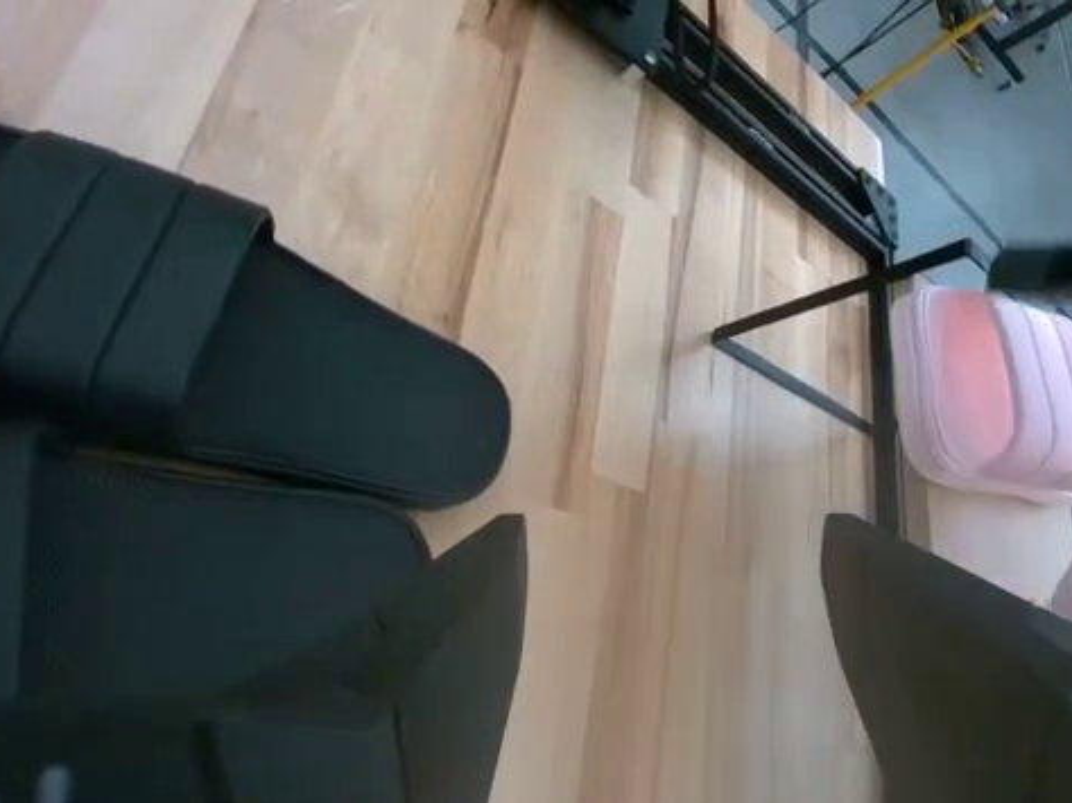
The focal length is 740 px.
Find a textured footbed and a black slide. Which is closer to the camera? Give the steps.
Textured footbed: pixel (338, 396), depth ~ 29.0 cm
Black slide: pixel (111, 308), depth ~ 21.7 cm
Comparison: 21.7 < 29.0
Closer to the camera: black slide
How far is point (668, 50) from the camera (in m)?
0.525
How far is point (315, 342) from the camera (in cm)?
29.0
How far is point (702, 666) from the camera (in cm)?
42.4
